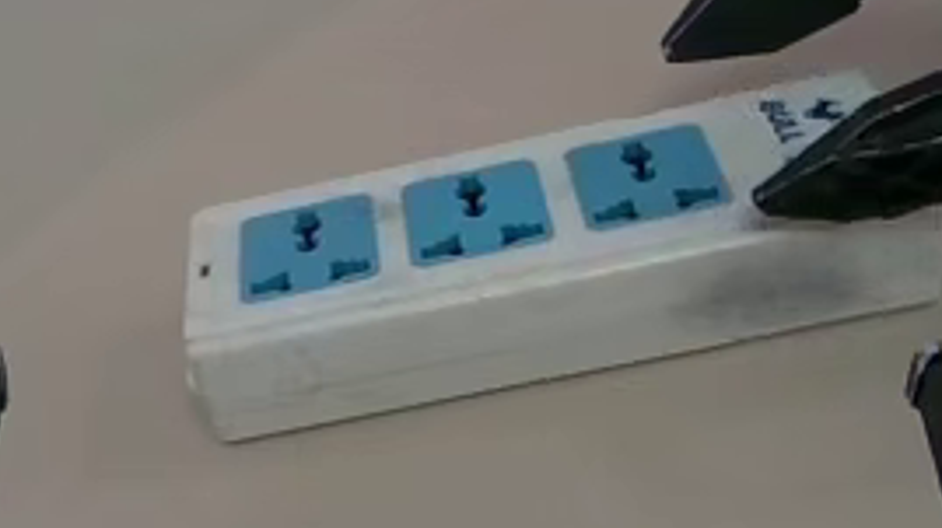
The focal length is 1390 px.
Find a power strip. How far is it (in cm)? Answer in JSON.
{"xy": [607, 243], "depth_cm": 29.4}
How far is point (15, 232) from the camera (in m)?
0.40
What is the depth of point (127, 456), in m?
0.32
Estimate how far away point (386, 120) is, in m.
0.40
